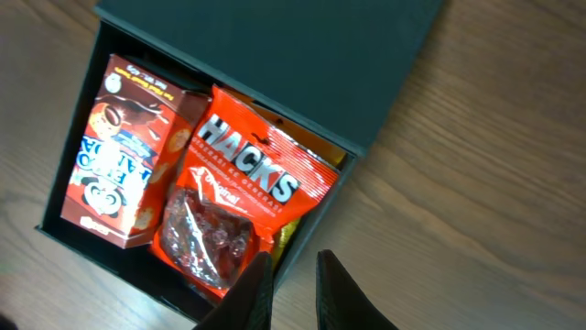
I wonder if the point at (244,304) is further away from the camera than the point at (56,214). Nope
Camera-to-point at (65,148) range in m? Around 0.219 metres.
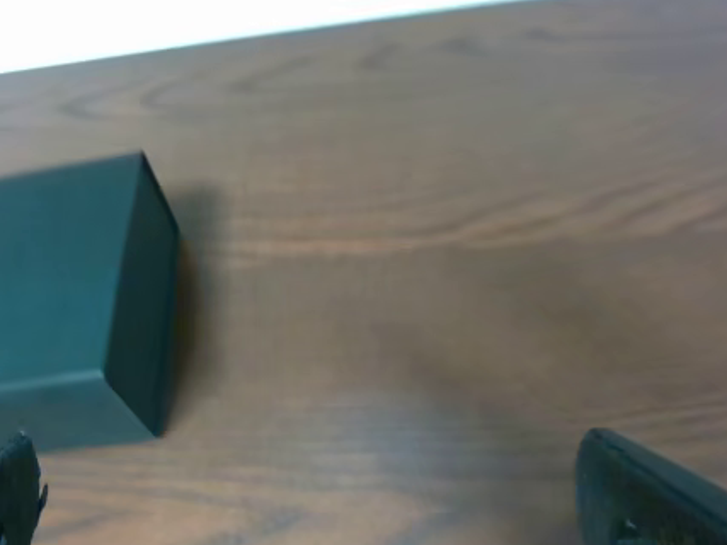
I wonder if the point at (586,101) is further away from the camera than the point at (390,322). Yep
Camera-to-point at (291,167) range in m? Around 0.480 metres.
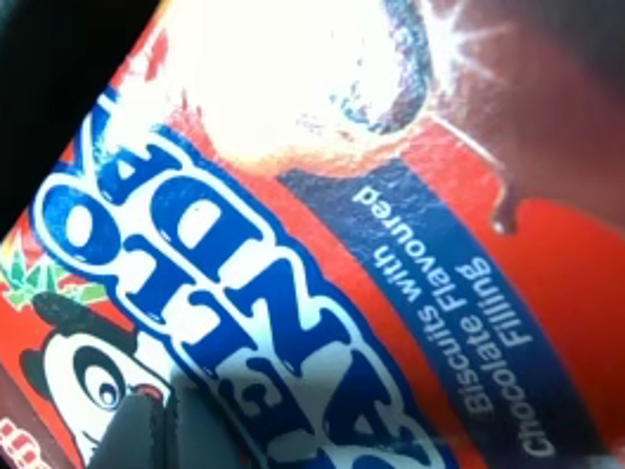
Camera-to-point at (278,41) range in m? Around 0.063 metres.
